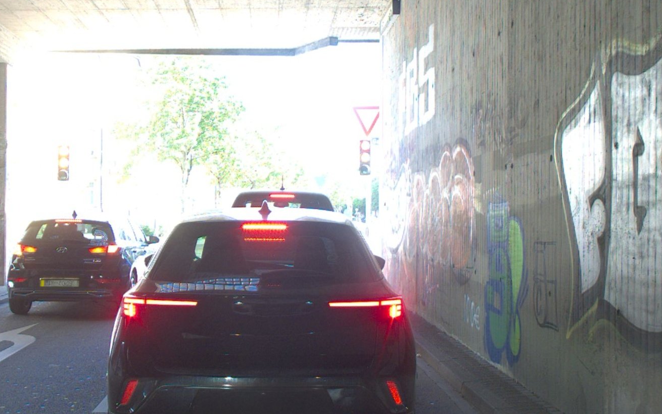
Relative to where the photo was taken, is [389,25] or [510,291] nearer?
[510,291]

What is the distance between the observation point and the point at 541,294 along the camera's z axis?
22.0 ft

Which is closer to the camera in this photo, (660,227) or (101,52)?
(660,227)

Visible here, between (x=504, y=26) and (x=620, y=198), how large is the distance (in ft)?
9.82

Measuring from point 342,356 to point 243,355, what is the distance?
535mm

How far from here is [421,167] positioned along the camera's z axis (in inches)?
463

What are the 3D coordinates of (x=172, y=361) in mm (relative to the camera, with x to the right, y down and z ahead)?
(-837, 775, 4279)

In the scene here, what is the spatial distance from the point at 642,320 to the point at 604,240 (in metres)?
0.73

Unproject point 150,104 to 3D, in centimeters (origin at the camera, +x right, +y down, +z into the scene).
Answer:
(-1319, -716, 5940)

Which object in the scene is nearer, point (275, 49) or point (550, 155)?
point (550, 155)

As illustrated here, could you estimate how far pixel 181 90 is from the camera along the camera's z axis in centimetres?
5269

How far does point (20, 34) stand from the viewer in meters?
15.4

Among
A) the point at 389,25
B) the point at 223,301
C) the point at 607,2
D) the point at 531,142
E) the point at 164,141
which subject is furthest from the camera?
the point at 164,141

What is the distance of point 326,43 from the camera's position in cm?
1665

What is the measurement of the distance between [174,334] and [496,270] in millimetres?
4365

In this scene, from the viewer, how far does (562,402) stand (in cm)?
627

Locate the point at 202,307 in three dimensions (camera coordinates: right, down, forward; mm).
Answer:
(-673, 500, 4259)

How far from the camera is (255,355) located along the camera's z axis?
13.8 feet

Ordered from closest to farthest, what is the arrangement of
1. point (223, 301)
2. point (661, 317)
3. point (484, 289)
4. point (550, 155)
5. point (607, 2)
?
point (223, 301) → point (661, 317) → point (607, 2) → point (550, 155) → point (484, 289)

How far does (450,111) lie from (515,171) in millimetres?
2800

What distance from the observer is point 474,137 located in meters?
8.89

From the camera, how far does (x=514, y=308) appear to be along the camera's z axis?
24.4 feet

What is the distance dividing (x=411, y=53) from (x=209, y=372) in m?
9.32
